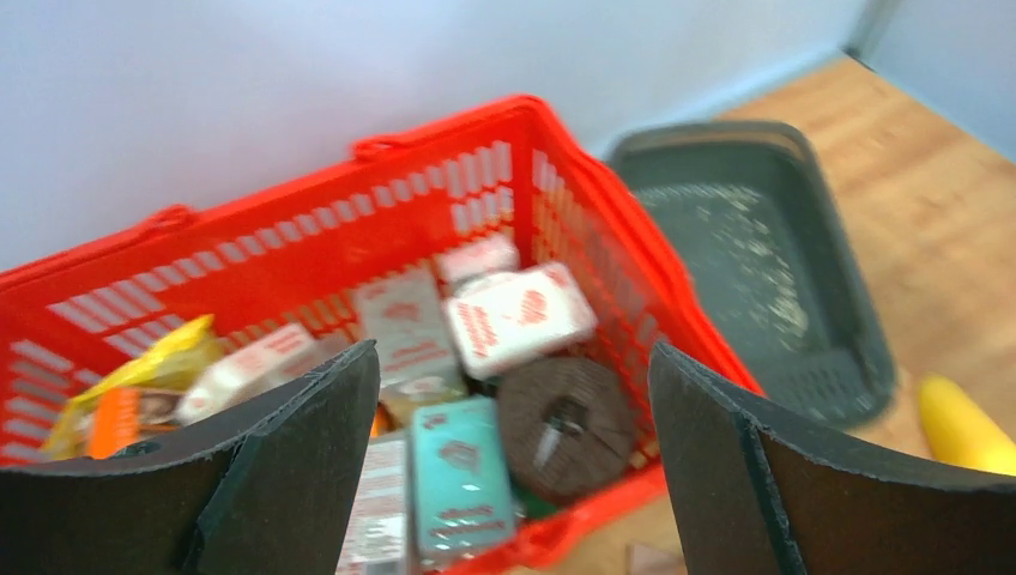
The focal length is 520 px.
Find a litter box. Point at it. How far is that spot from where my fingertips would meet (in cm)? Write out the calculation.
Where the fingertips would meet: pixel (512, 353), depth ≈ 14.9 cm
Litter box: pixel (725, 180), depth ≈ 64.9 cm
Forward = object depth − fingertip depth = 64.9 − 14.9 = 50.0 cm
Right of the fingertips ≈ 26.3 cm
Down from the fingertips ≈ -15.8 cm
Total distance = √(forward² + right² + down²) = √(50.0² + 26.3² + (-15.8)²) = 58.7 cm
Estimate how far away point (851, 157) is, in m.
0.687
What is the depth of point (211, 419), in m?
0.089
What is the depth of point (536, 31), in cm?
54.1
